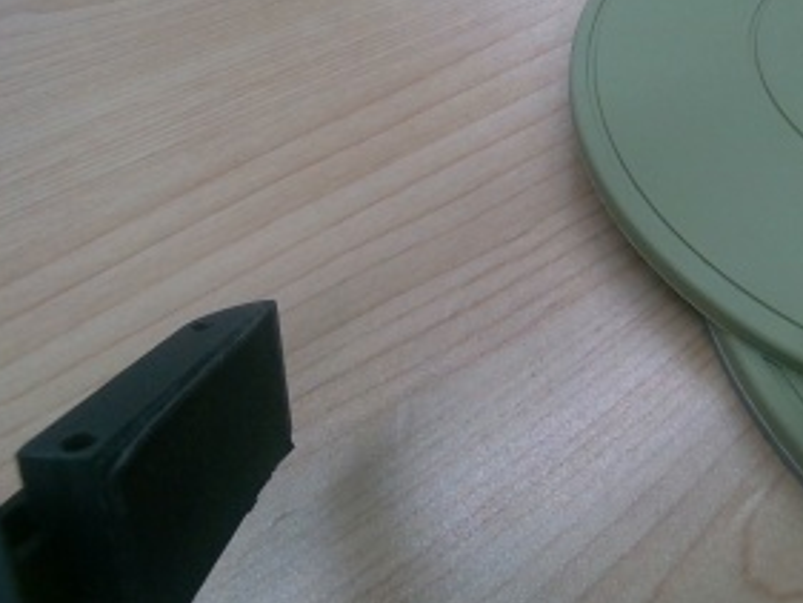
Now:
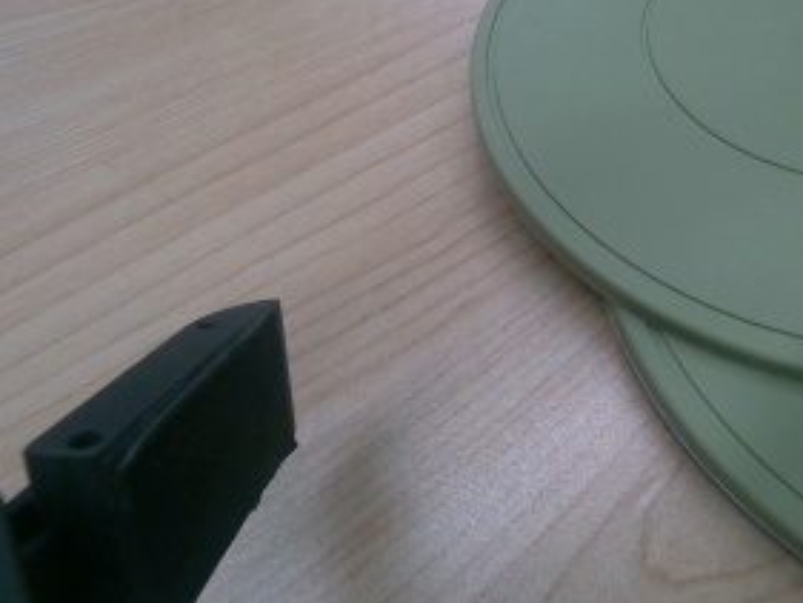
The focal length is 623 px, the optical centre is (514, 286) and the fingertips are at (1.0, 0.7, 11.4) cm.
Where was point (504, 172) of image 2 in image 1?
[595, 162]
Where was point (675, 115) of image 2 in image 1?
[778, 119]
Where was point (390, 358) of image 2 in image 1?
[481, 355]
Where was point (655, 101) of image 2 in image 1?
[754, 101]
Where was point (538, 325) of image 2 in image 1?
[632, 327]
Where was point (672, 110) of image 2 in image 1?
[775, 113]
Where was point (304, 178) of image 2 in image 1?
[390, 170]
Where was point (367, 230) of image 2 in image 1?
[455, 224]
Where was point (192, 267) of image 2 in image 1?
[280, 256]
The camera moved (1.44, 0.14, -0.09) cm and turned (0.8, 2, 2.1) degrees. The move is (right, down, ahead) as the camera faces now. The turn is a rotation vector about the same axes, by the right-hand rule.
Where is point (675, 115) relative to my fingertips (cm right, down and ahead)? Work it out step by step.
Match in image 1: (778, 119)
Lens distortion: small
Without the rotation = (778, 119) rotated by (-0.8, -2, -2.1) degrees = (746, 122)
Shift in x = 746 - 675 = 71 px
Pixels from centre = 746 - 514 = 232 px
Depth = (focal length * move right - pixels from centre * move ahead) / shift = (623 * 1.44 - 232 * (-0.09)) / 71 = (897.12 - (-20.88)) / 71 = 918 / 71 = 12.9 cm
Right of the camera = (x - centre x) * depth / focal length = (675 - 514) * 12.9 / 623 = 3.3 cm
Down from the camera = (y - centre y) * depth / focal length = (115 - 286) * 12.9 / 623 = -3.5 cm
From the fingertips = (right, down, depth) - fingertips = (3.3, -3.5, 12.9) - (1.0, 0.7, 11.4) = (2.3, -4.2, 1.5) cm
Would closing now pinch that exact spot? no
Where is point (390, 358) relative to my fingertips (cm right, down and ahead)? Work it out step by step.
Match in image 1: (481, 355)
Lens distortion: small
Without the rotation = (481, 355) rotated by (-0.8, -2, -2.1) degrees = (462, 366)
Shift in x = 462 - 390 = 72 px
Pixels from centre = 462 - 514 = -52 px
Depth = (focal length * move right - pixels from centre * move ahead) / shift = (623 * 1.44 - (-52) * (-0.09)) / 72 = (897.12 - 4.68) / 72 = 892.44 / 72 = 12.4 cm
Right of the camera = (x - centre x) * depth / focal length = (390 - 514) * 12.4 / 623 = -2.5 cm
Down from the camera = (y - centre y) * depth / focal length = (358 - 286) * 12.4 / 623 = 1.4 cm
From the fingertips = (right, down, depth) - fingertips = (-2.5, 1.4, 12.4) - (1.0, 0.7, 11.4) = (-3.5, 0.7, 1.0) cm
Would closing now pinch that exact spot? maybe
